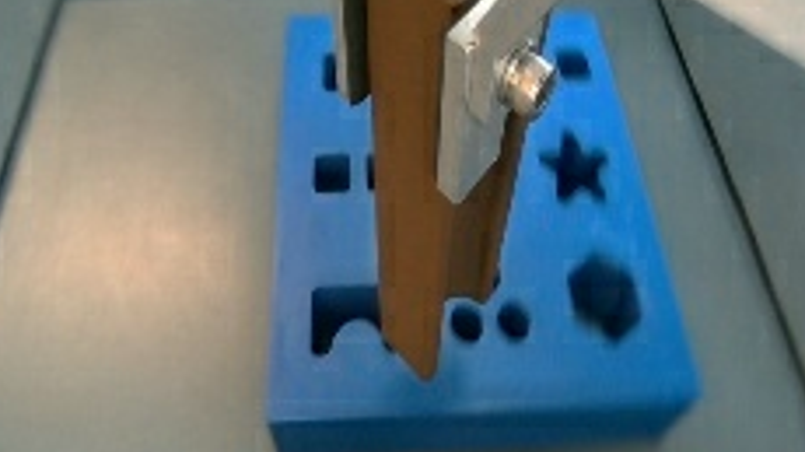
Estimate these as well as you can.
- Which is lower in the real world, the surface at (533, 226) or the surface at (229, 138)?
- The surface at (229, 138)
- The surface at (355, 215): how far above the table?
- 4.9 cm
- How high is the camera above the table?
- 31.8 cm
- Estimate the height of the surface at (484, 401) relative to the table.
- 4.9 cm
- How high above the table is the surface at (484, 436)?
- 2.0 cm
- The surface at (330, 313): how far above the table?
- 3.1 cm
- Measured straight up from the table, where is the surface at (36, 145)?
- 0.0 cm
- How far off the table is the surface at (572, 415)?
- 3.8 cm
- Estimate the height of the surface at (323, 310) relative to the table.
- 3.4 cm
